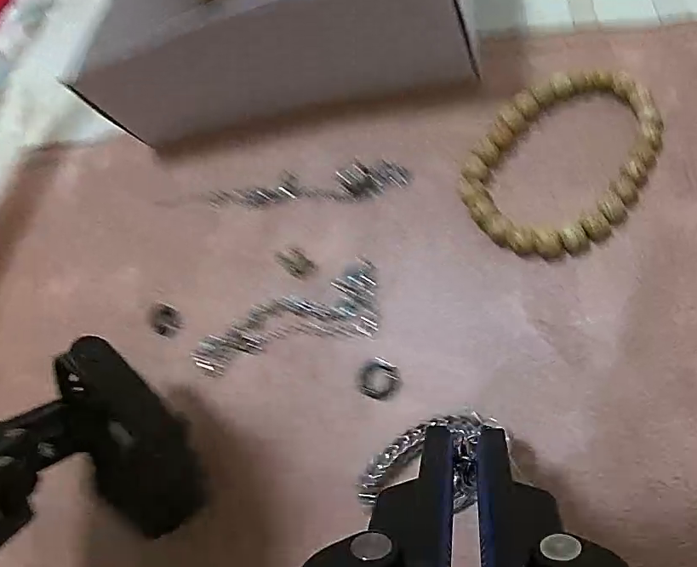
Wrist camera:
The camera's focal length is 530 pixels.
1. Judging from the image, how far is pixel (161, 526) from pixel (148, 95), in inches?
7.3 inches
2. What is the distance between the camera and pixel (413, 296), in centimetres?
18.7 centimetres
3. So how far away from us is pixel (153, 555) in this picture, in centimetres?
20.1 centimetres
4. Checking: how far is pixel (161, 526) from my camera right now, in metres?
0.177 metres
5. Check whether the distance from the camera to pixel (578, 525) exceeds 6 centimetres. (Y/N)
Y
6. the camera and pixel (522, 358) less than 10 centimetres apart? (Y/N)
N
